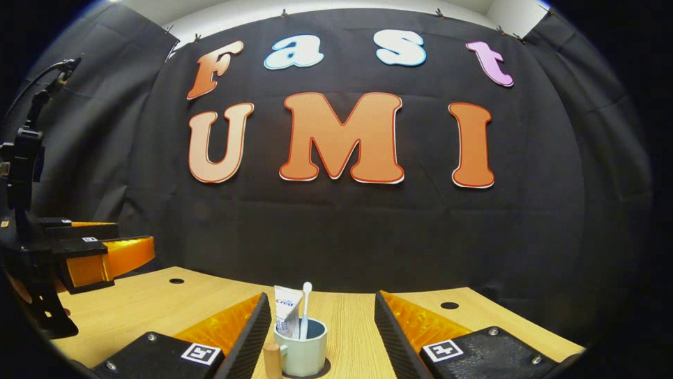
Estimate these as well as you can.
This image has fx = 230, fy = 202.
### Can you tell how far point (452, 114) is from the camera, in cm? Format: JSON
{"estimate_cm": 62.6}

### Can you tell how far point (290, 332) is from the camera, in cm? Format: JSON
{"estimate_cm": 26.2}

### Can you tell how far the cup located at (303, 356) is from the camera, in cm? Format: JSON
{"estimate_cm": 23.3}

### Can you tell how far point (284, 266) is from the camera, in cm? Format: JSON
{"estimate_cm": 67.1}

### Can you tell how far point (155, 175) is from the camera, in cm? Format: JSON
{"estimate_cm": 75.5}

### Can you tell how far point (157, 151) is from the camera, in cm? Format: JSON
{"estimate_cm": 76.9}

